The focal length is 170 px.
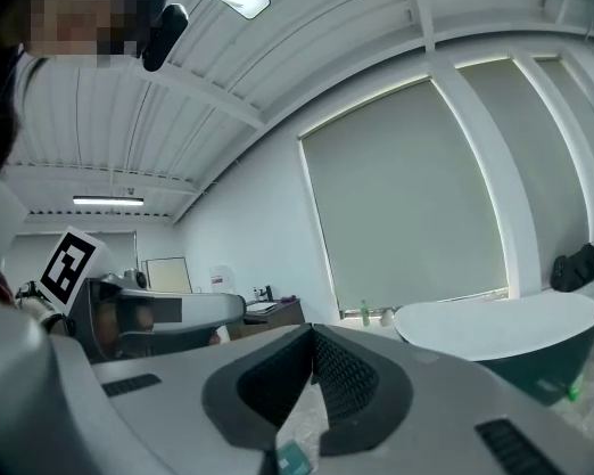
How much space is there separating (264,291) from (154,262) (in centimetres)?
315.9

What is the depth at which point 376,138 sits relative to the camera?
142.7 centimetres

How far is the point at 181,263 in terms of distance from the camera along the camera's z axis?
3827mm

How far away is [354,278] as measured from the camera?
5.213ft

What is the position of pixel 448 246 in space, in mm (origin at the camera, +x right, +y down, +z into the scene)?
(1213, 65, 1083)

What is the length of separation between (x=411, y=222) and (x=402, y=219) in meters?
0.083

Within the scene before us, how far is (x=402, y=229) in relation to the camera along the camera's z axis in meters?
1.318

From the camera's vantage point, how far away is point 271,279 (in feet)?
6.678

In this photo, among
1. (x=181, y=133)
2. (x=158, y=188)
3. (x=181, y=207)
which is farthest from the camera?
(x=181, y=207)

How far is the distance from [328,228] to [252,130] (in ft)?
5.134

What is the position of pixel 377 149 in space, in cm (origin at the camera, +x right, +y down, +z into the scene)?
(74.3, -83.7, 142.7)

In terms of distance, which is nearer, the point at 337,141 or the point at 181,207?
the point at 337,141

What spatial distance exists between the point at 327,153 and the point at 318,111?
0.489 meters

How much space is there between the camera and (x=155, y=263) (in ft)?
11.071

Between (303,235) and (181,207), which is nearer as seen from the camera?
(303,235)

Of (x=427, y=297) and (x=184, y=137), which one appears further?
(x=184, y=137)

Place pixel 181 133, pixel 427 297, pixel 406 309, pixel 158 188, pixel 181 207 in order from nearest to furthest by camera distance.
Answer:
pixel 406 309 → pixel 427 297 → pixel 181 133 → pixel 158 188 → pixel 181 207

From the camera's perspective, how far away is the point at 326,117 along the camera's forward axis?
169.7cm

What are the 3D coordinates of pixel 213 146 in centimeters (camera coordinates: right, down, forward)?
(-122.5, -131.8, 224.0)

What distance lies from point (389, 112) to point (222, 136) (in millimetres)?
2061

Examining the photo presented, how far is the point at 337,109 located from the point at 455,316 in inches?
82.89

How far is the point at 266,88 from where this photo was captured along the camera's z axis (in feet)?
5.022

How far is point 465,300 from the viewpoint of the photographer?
2.958 ft
